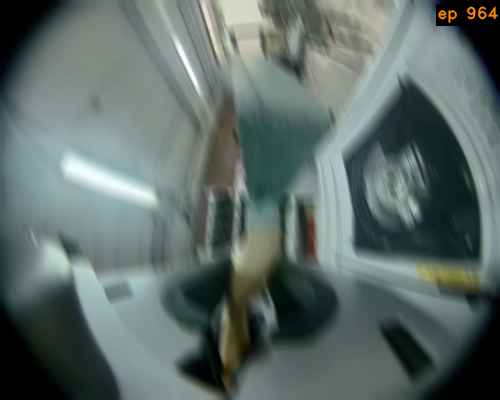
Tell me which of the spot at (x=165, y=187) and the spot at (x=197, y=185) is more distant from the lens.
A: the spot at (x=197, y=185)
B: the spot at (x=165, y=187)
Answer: A
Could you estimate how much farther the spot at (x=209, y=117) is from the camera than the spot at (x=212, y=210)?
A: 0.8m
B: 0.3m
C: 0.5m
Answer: A
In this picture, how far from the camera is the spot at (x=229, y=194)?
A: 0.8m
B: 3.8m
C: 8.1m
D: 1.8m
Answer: D
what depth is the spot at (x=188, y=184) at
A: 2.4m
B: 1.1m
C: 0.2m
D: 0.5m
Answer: A
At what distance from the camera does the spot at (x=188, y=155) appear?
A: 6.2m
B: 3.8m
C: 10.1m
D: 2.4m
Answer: D
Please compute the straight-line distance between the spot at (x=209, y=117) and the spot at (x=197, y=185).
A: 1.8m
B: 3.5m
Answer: A
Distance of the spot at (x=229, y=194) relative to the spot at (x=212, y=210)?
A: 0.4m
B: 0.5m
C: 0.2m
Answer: A
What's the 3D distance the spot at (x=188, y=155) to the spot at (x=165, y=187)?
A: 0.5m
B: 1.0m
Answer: B
